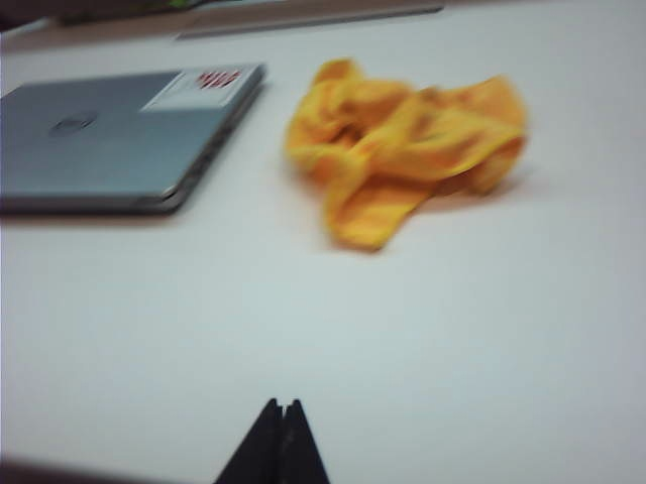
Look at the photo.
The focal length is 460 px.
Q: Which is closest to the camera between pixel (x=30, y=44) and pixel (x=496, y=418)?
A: Pixel (x=496, y=418).
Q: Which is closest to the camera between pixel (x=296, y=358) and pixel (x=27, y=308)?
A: Pixel (x=296, y=358).
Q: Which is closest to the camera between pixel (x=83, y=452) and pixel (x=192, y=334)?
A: Pixel (x=83, y=452).
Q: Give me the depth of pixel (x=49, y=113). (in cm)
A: Roughly 48.3 cm.
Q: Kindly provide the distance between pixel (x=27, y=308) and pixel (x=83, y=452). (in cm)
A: Roughly 12.6 cm.
